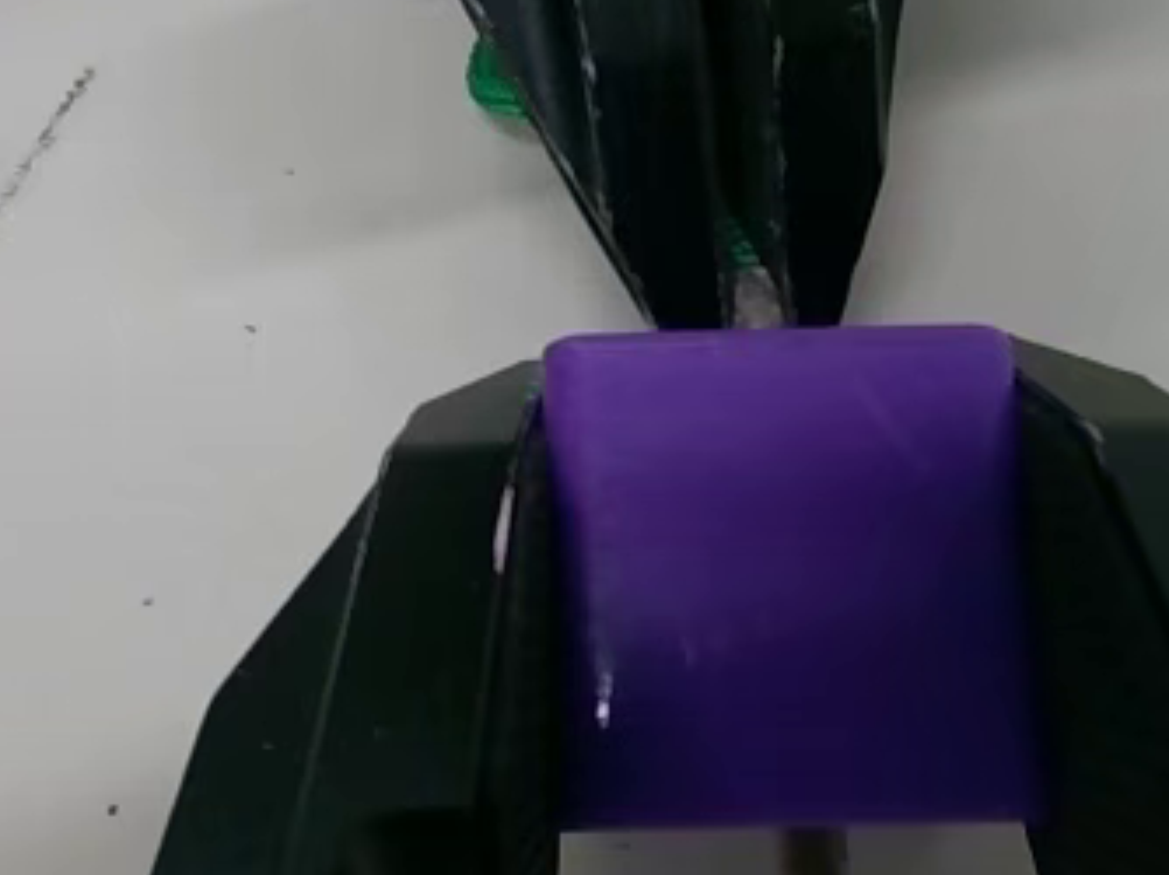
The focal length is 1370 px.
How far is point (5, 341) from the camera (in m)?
0.118
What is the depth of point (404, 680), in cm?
6.3
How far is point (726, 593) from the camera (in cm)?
7.8
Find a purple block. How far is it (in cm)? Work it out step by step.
Position in the image: (789, 509)
Opposite edges: (779, 335), (802, 825)
Span in pixels = √((802 - 779)² + (825 - 335)²) = 491 px
True span ≈ 2.8 cm
Distance from the camera = focal length × true span / span in pixels = 1370 × 2.8 / 491 = 7.8 cm
